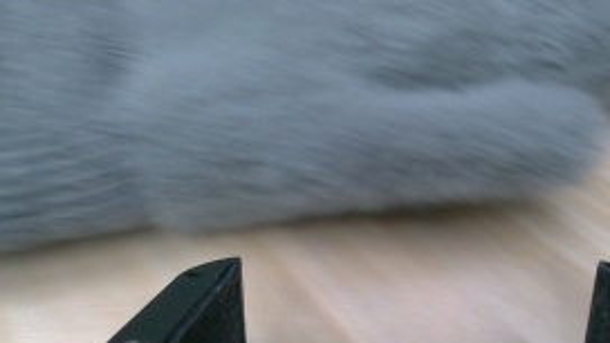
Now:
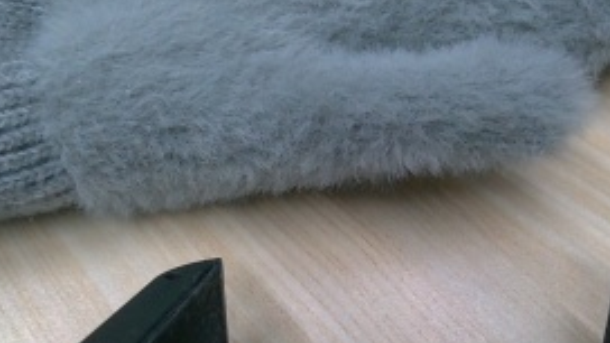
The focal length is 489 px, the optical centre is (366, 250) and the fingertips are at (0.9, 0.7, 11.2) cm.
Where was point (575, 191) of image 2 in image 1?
[597, 215]
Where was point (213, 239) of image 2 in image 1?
[271, 255]
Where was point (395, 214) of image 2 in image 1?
[431, 234]
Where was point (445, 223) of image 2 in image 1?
[476, 242]
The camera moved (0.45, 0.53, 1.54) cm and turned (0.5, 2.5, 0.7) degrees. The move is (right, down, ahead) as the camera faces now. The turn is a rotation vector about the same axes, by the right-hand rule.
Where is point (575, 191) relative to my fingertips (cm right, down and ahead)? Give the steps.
In image 1: (597, 215)
Lens distortion: small
Without the rotation = (597, 215) rotated by (-0.5, -2.5, -0.7) degrees = (571, 217)
Disparity in y = 217 − 191 = 26 px
Pixels from centre = 217 − 250 = -33 px
Depth = (focal length × move down − pixels from centre × move ahead) / disparity = (489 × 0.53 − (-33) × 1.54) / 26 = (259.17 − (-50.82)) / 26 = 309.99 / 26 = 11.9 cm
Right of the camera = (x − centre x) × depth / focal length = (575 − 366) × 11.9 / 489 = 5.1 cm
Down from the camera = (y − centre y) × depth / focal length = (191 − 250) × 11.9 / 489 = -1.4 cm
From the fingertips = (right, down, depth) − fingertips = (5.1, -1.4, 11.9) − (0.9, 0.7, 11.2) = (4.2, -2.1, 0.7) cm
Between the fingers? no
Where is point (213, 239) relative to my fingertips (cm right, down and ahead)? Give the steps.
In image 1: (271, 255)
Lens distortion: small
Without the rotation = (271, 255) rotated by (-0.5, -2.5, -0.7) degrees = (249, 261)
Disparity in x = 249 − 213 = 36 px
Pixels from centre = 249 − 366 = -117 px
Depth = (focal length × move right − pixels from centre × move ahead) / disparity = (489 × 0.45 − (-117) × 1.54) / 36 = (220.05 − (-180.18)) / 36 = 400.23 / 36 = 11.1 cm
Right of the camera = (x − centre x) × depth / focal length = (213 − 366) × 11.1 / 489 = -3.5 cm
Down from the camera = (y − centre y) × depth / focal length = (239 − 250) × 11.1 / 489 = -0.2 cm
From the fingertips = (right, down, depth) − fingertips = (-3.5, -0.2, 11.1) − (0.9, 0.7, 11.2) = (-4.4, -0.9, -0.1) cm
Between the fingers? maybe
